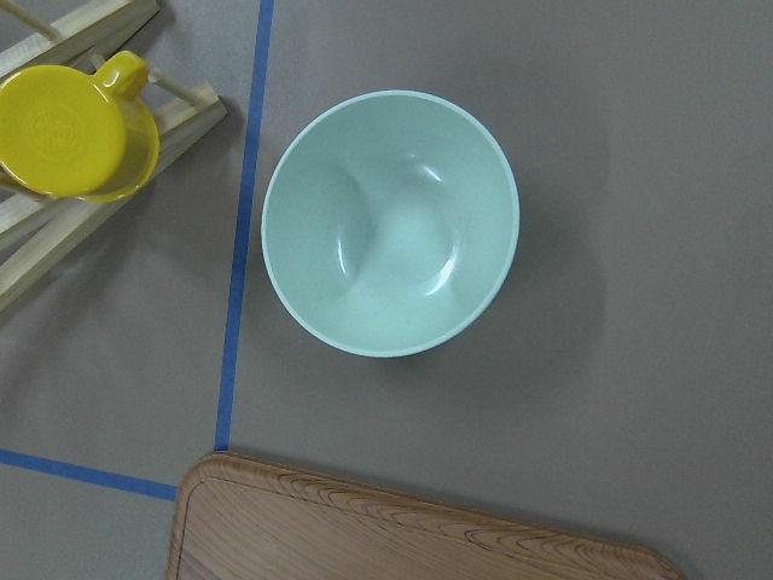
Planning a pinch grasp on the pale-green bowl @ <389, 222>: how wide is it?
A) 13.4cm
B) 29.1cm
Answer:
A
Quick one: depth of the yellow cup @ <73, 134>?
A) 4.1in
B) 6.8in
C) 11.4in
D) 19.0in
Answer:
C
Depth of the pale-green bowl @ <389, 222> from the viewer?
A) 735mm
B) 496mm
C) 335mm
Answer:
C
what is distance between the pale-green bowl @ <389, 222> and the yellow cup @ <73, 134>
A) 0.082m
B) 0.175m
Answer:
B
